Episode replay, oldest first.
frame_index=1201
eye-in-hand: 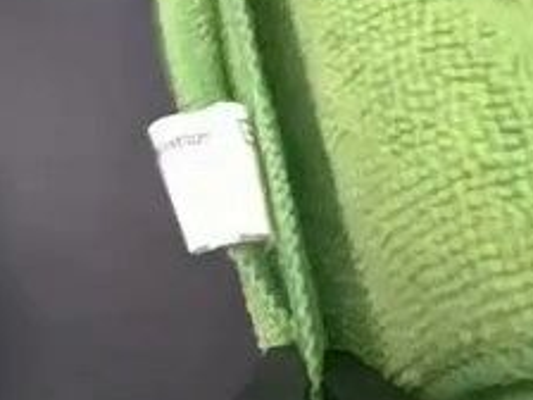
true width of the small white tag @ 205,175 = 1.4 cm
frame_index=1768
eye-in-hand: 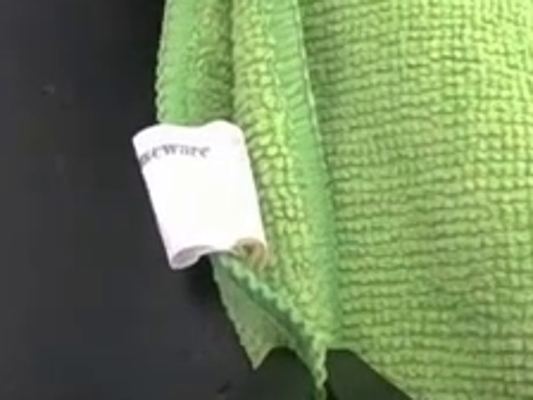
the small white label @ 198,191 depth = 11.4 cm
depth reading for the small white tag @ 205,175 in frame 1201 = 11.5 cm
